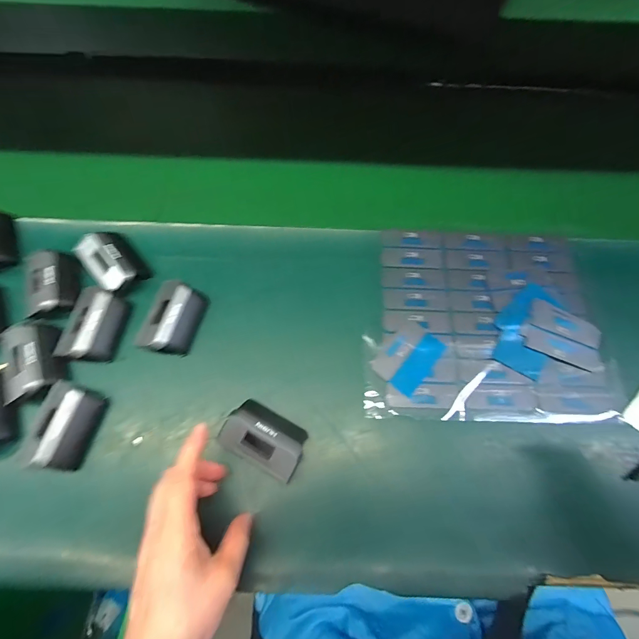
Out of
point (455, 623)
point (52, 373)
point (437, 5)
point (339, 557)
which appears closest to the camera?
point (339, 557)

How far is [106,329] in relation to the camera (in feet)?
1.179

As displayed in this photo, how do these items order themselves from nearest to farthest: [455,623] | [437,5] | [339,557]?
1. [339,557]
2. [455,623]
3. [437,5]

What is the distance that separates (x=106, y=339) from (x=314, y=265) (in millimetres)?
226

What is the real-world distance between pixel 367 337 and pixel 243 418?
14.8 cm

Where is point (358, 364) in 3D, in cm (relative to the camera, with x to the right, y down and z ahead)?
(4.0, 4.6, 36.4)

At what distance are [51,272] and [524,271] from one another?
20.17 inches

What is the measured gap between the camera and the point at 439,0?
1.864 feet

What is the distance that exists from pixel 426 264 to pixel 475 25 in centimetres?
57.6

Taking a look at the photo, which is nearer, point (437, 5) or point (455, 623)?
point (455, 623)

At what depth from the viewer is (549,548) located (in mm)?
310

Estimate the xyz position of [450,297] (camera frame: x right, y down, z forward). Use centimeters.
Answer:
(14.6, -2.4, 39.5)

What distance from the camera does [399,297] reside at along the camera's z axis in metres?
0.391

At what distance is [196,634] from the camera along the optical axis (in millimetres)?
225

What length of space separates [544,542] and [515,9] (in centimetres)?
90.3

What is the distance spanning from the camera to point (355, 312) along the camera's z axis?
0.379 m

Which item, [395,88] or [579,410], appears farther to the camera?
[395,88]

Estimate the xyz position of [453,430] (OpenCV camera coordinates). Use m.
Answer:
(0.131, 0.108, 0.347)

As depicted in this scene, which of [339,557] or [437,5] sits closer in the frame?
[339,557]

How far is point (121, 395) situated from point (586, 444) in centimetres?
45.7

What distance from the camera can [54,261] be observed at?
377 mm

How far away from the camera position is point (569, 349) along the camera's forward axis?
36.9 cm

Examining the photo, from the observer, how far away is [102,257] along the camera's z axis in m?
0.376
